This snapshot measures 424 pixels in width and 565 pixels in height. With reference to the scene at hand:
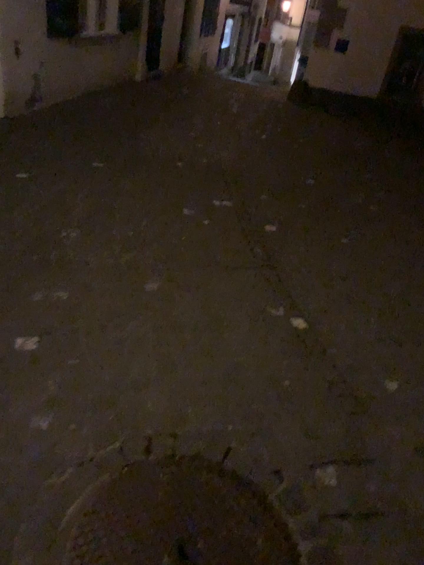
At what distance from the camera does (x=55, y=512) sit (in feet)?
4.73

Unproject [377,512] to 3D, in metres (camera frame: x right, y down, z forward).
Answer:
(0.58, 0.83, 1.64)

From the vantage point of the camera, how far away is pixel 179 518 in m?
1.49

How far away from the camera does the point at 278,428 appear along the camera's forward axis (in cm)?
195

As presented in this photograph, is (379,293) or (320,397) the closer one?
(320,397)

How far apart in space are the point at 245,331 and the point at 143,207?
185 cm

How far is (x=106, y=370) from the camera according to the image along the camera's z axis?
2.11 m

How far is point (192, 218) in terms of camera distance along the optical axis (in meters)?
3.99

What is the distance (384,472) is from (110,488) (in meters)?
1.04

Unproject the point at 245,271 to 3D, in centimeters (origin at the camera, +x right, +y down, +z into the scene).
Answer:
(24, -3, 327)

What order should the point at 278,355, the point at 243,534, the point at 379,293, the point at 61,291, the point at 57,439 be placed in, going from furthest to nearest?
the point at 379,293 > the point at 61,291 > the point at 278,355 > the point at 57,439 > the point at 243,534

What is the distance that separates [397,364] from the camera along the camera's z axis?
8.25 feet

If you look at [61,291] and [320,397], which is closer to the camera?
[320,397]

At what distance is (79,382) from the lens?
2.02 meters

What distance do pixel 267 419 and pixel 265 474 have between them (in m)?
0.30

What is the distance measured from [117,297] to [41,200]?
153cm

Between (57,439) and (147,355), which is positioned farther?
(147,355)

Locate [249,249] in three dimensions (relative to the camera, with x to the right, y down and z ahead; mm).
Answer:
(297, -209, 3627)

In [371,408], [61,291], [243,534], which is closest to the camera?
[243,534]

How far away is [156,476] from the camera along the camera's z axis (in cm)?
163

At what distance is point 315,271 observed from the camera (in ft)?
11.2

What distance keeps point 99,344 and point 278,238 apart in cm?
206

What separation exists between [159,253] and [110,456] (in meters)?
1.81
